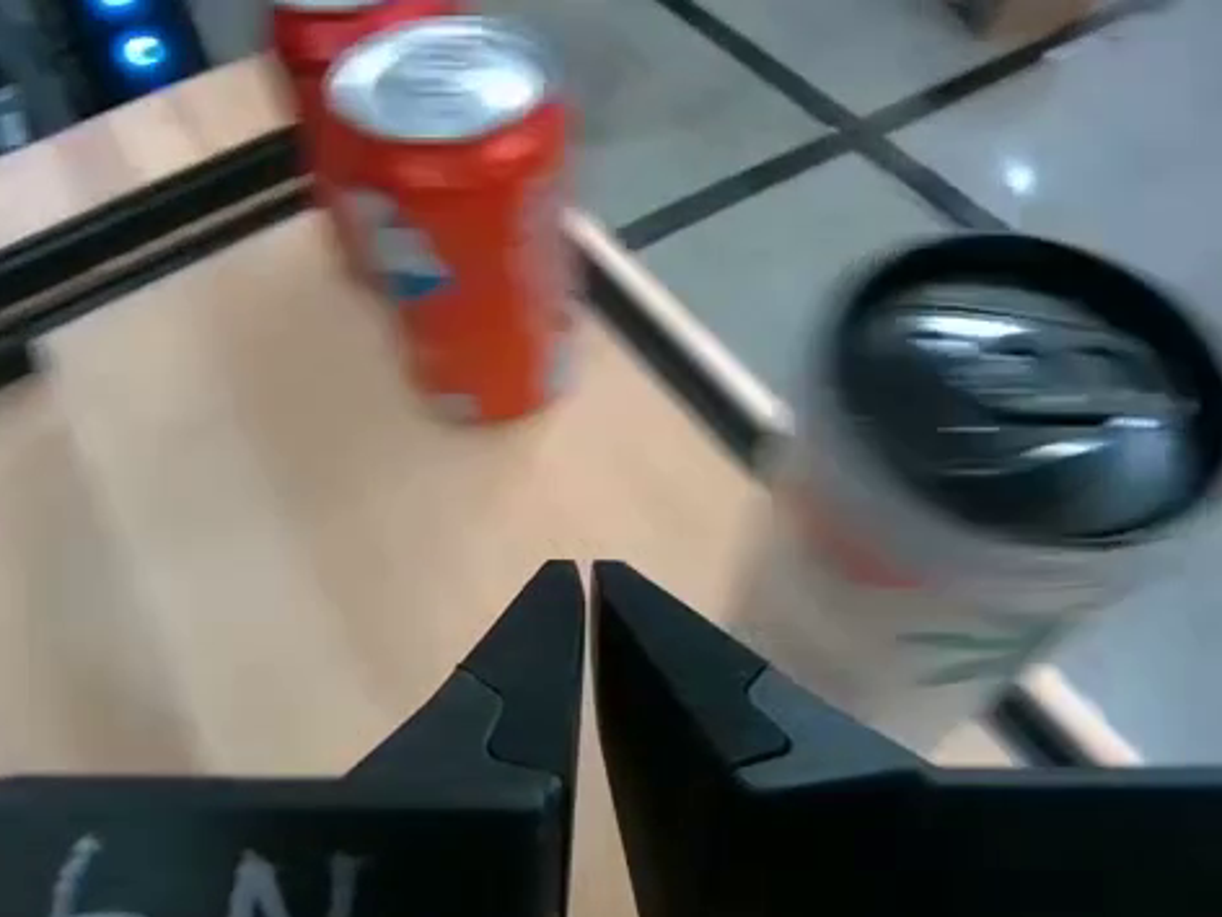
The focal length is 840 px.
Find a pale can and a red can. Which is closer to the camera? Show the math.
Pale can: pixel (1016, 467), depth: about 10.8 cm
Red can: pixel (446, 211), depth: about 22.3 cm
Depths: 10.8 < 22.3
Answer: pale can
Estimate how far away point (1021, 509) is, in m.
0.106
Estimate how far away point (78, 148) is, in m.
0.501
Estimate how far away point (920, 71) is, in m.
1.806
